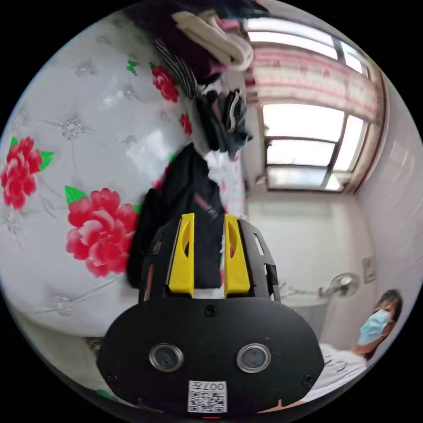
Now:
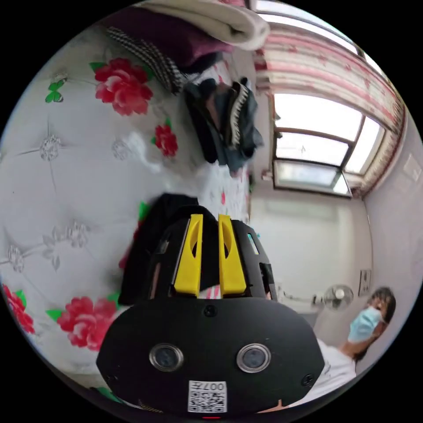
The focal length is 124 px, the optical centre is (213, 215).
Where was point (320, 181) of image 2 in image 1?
[311, 182]
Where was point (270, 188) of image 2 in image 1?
[264, 191]
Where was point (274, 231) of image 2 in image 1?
[272, 231]
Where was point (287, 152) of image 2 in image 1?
[278, 158]
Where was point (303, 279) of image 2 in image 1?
[306, 274]
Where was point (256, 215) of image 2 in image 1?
[254, 216]
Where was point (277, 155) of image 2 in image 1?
[269, 162]
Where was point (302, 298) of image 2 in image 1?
[308, 291]
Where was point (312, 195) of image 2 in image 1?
[304, 195]
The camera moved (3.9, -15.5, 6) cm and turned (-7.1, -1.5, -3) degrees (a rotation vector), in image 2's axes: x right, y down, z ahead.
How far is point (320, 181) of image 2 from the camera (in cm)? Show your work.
In image 1: (311, 182)
Lens distortion: too large to triangulate
Depth by eye ~ 152.1 cm
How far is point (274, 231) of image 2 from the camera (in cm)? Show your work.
In image 1: (272, 231)
Lens distortion: too large to triangulate
Depth by eye ~ 165.0 cm
